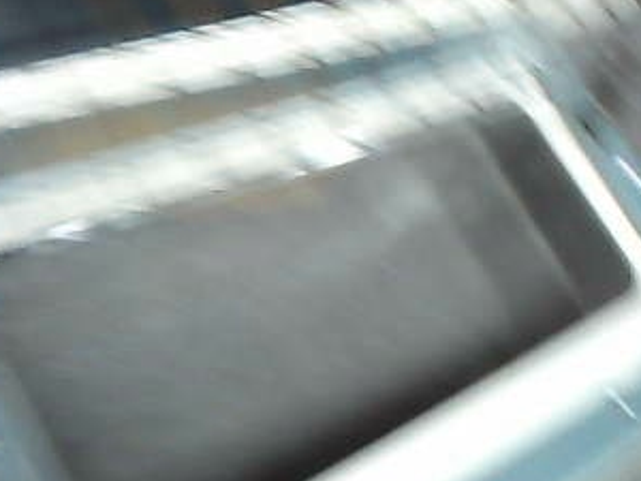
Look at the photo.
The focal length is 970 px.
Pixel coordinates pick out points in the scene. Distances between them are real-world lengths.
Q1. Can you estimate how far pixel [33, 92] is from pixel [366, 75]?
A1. 13.4 centimeters

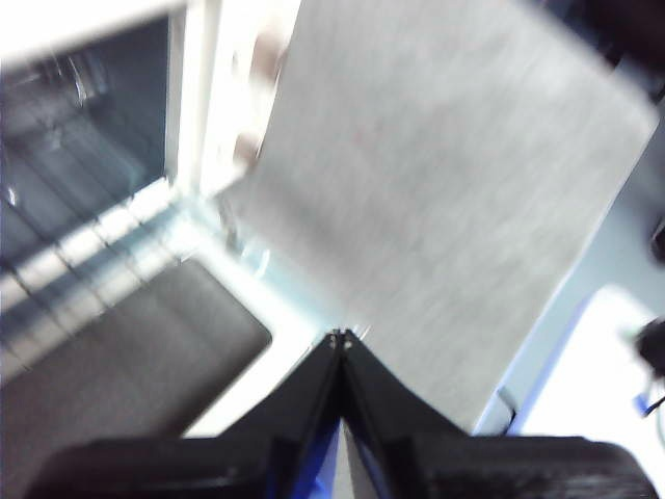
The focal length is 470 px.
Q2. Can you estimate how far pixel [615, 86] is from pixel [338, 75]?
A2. 45.1 centimeters

